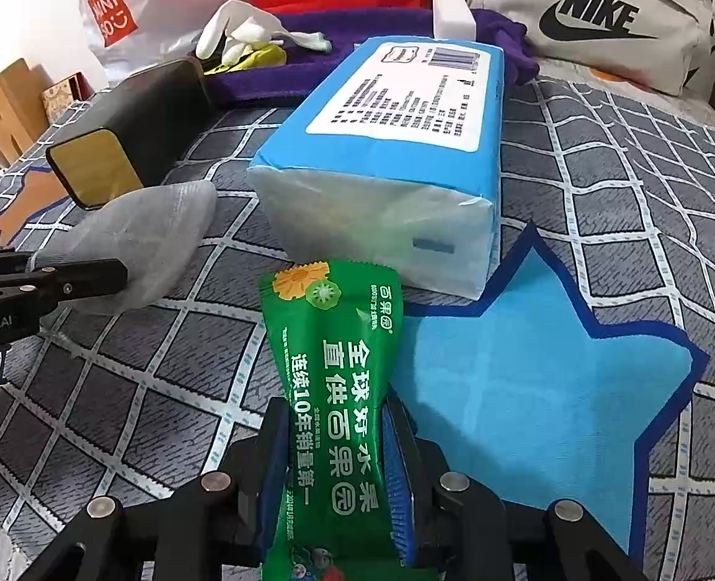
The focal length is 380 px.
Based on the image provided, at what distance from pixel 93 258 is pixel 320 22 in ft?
1.274

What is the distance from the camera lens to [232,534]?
0.202ft

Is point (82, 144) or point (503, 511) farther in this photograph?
point (82, 144)

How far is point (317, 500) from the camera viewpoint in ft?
0.333

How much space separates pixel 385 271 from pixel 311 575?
0.109 metres

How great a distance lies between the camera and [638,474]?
0.091 metres

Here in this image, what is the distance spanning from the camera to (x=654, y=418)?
0.325ft

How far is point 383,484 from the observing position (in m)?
0.105

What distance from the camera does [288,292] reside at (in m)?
0.137

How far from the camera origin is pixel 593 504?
9.0 centimetres

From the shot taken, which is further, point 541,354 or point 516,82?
point 516,82

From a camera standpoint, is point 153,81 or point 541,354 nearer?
point 541,354

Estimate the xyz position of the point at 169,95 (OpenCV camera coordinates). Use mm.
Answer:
(-133, -144, 226)

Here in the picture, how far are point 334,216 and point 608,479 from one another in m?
0.132

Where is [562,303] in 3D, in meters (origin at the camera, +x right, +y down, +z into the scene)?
(0.085, 0.004, 0.143)

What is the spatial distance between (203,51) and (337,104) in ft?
0.768

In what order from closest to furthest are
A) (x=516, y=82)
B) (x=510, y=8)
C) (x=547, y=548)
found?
(x=547, y=548), (x=516, y=82), (x=510, y=8)

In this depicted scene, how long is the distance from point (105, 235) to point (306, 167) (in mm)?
130

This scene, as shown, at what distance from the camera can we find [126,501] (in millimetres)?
110

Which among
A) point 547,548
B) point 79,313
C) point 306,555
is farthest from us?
point 79,313

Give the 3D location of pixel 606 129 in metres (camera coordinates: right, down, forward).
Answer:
(0.176, -0.115, 0.210)

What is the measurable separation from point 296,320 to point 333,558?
0.261 ft

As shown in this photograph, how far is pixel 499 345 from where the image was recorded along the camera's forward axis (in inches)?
5.30
